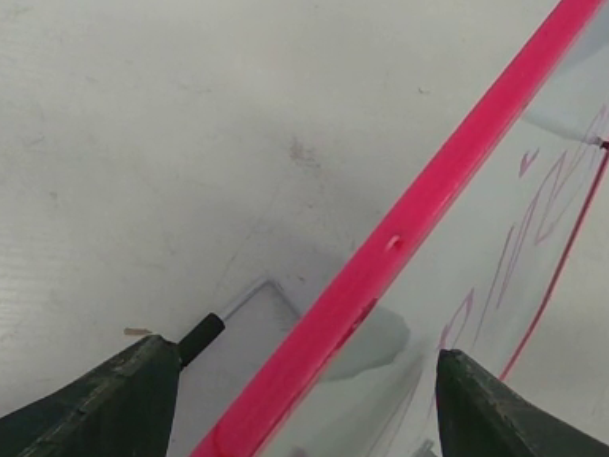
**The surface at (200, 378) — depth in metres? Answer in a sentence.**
I'd estimate 0.318 metres.

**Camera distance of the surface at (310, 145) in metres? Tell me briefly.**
Close to 0.376 metres.

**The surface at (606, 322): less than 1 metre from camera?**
yes

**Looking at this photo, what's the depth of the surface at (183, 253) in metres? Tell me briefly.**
Maybe 0.326 metres.

